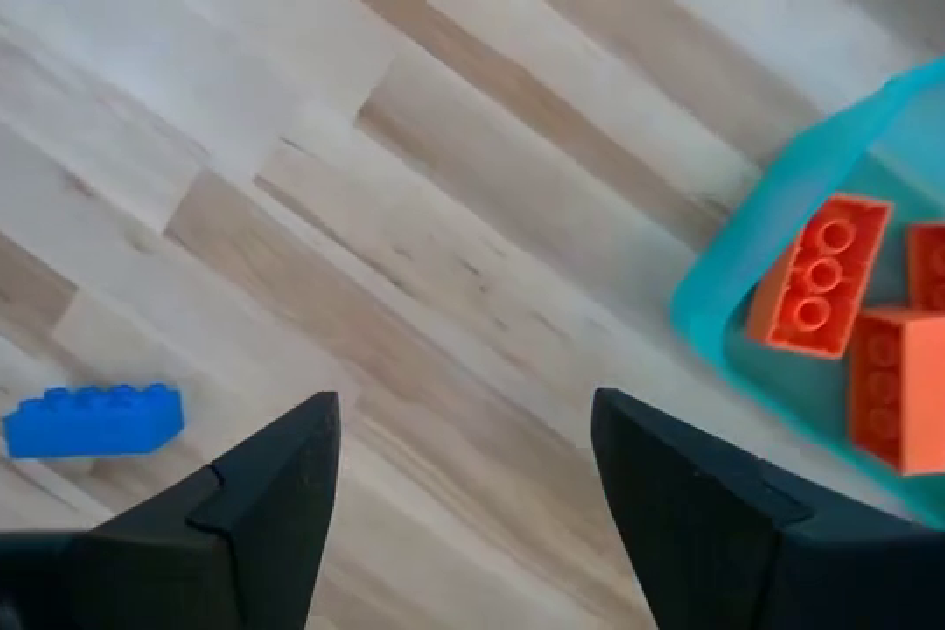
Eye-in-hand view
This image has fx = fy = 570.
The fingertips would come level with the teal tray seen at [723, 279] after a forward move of 11.2 cm.
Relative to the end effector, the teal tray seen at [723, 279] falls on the right.
